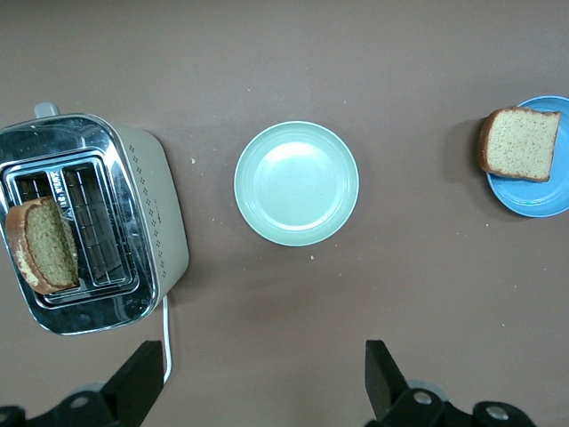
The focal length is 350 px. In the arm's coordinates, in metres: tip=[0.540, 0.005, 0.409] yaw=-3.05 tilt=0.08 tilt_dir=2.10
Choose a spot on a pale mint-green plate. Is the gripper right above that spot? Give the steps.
Pale mint-green plate: pixel (297, 181)
Where the gripper would land: (272, 215)
Error right in the picture ≈ 0.042 m
Error up in the picture ≈ 0.054 m
Picture right, in the arm's axes = (cos(yaw), sin(yaw)) = (cos(-3.05), sin(-3.05)) = (-0.996, -0.091)
Picture up, in the arm's axes = (-sin(yaw), cos(yaw)) = (0.091, -0.996)
Move = error right * picture right + error up * picture up = 0.042 * (-0.996, -0.091) + 0.054 * (0.091, -0.996) = (-0.037, -0.058) m
Target = tip + move = (0.540, 0.005) + (-0.037, -0.058) = (0.503, -0.053) m
Distance to move = sqrt((-0.037)^2 + (-0.058)^2) = 0.069 m
Lined up (within 0.02 m)? 0.069 >= 0.02, so no
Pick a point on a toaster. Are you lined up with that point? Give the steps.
Toaster: pixel (103, 169)
Where the gripper would land: (272, 215)
Error right in the picture ≈ -0.183 m
Error up in the picture ≈ 0.084 m
Picture right, in the arm's axes = (cos(yaw), sin(yaw)) = (cos(-3.05), sin(-3.05)) = (-0.996, -0.091)
Picture up, in the arm's axes = (-sin(yaw), cos(yaw)) = (0.091, -0.996)
Move = error right * picture right + error up * picture up = -0.183 * (-0.996, -0.091) + 0.084 * (0.091, -0.996) = (0.190, -0.067) m
Target = tip + move = (0.540, 0.005) + (0.190, -0.067) = (0.730, -0.062) m
Distance to move = sqrt(0.190^2 + (-0.067)^2) = 0.201 m
Lined up (within 0.02 m)? 0.201 >= 0.02, so no
